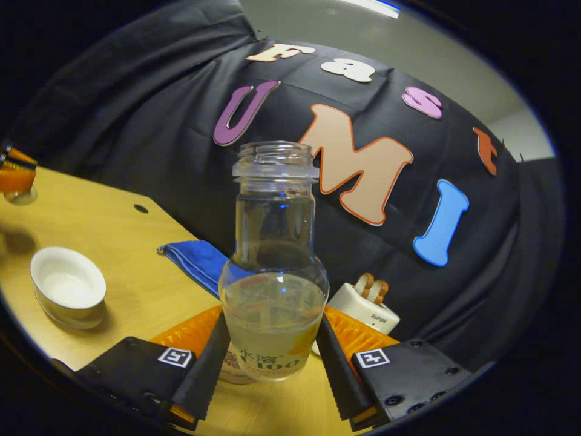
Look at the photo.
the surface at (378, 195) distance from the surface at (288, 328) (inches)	20.7
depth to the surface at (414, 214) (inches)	19.7
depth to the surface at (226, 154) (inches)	23.3
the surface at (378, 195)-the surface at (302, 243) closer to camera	surface at (302, 243)
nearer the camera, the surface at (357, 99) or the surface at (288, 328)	surface at (288, 328)
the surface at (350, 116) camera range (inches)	22.0
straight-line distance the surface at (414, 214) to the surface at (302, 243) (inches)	21.7
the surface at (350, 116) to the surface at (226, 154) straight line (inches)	17.8
